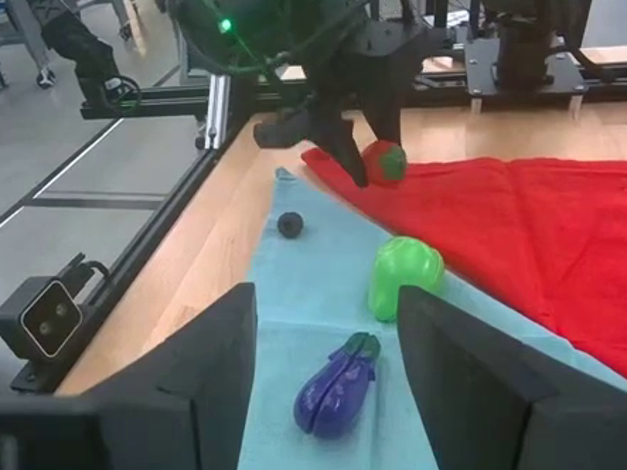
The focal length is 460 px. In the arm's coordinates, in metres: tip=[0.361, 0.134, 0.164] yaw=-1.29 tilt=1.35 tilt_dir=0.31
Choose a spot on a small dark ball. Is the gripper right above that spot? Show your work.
Small dark ball: pixel (290, 224)
Where the gripper would land: below the image
Gap right in the image ≈ -0.026 m
Gap up in the image ≈ 0.272 m
Image right, in the arm's axes = (cos(yaw), sin(yaw)) = (cos(-1.29), sin(-1.29)) = (0.277, -0.961)
Image up, in the arm's axes = (-sin(yaw), cos(yaw)) = (0.961, 0.277)
Move = gap right × image right + gap up × image up = -0.026 × (0.277, -0.961) + 0.272 × (0.961, 0.277) = (0.254, 0.100) m
New position = tip + move = (0.361, 0.134) + (0.254, 0.100) = (0.615, 0.234) m
Length of the move = √(0.254² + 0.100²) = 0.273 m
Lined up (within 0.02 m)? 0.273 ≥ 0.02, so no
